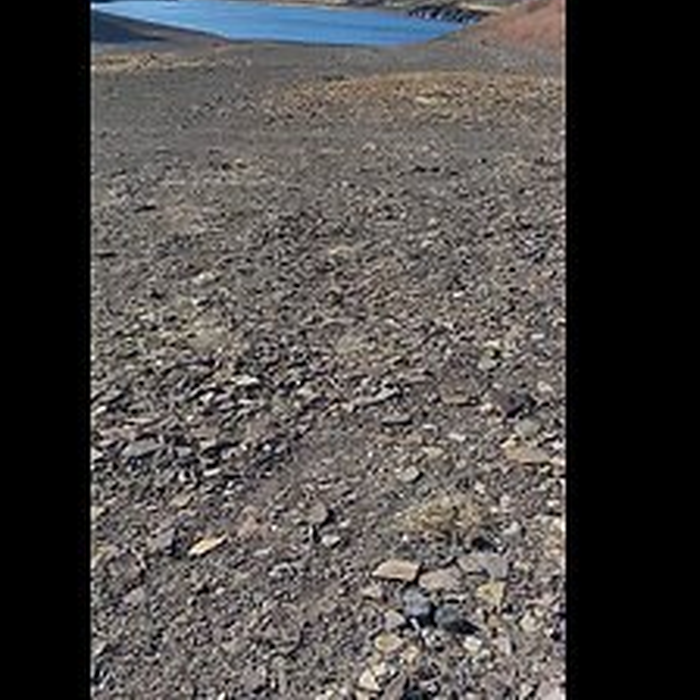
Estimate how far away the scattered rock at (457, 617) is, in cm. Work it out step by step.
Opposite edges: (433, 617), (477, 628)
Actual size ≈ 12.5 cm
Size in pixels = sqrt((477 - 433)^2 + (628 - 617)^2) = 45 px
Focal length ≈ 1040 px
Distance from the camera = focal length * actual size / size in pixels = 1040 * 12.5 / 45 = 288.9 cm
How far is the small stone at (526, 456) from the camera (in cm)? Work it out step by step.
Opposite edges: (504, 453), (554, 456)
Actual size ≈ 18.3 cm
Size in pixels = sqrt((554 - 504)^2 + (456 - 453)^2) = 50 px
Distance from the camera = focal length * actual size / size in pixels = 1040 * 18.3 / 50 = 380.6 cm
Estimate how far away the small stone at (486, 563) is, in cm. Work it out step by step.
Opposite edges: (458, 559), (509, 571)
Actual size ≈ 15.7 cm
Size in pixels = sqrt((509 - 458)^2 + (571 - 559)^2) = 52 px
Distance from the camera = focal length * actual size / size in pixels = 1040 * 15.7 / 52 = 314.0 cm
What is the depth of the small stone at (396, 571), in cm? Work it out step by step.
Opposite edges: (375, 568), (419, 573)
Actual size ≈ 13.3 cm
Size in pixels = sqrt((419 - 375)^2 + (573 - 568)^2) = 44 px
Distance from the camera = focal length * actual size / size in pixels = 1040 * 13.3 / 44 = 314.4 cm
